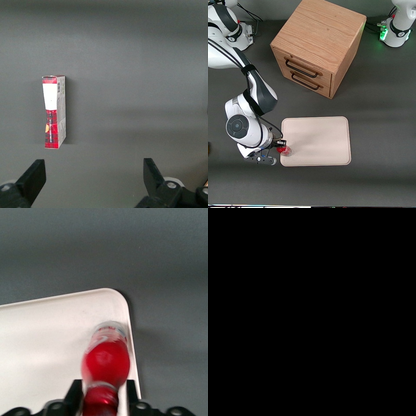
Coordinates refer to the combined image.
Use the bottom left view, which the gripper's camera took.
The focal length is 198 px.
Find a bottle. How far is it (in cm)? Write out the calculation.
Pixel: (106, 356)
Opposite edges: (81, 376), (127, 376)
Size in the image = 127 - 81 = 46 px
Real size: about 4.0 cm
Depth = focal length * real size / size in the image = 198 * 4.0 / 46 = 17.2 cm
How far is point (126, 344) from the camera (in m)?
0.224
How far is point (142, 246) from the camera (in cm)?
29.5
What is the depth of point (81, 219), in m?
0.298
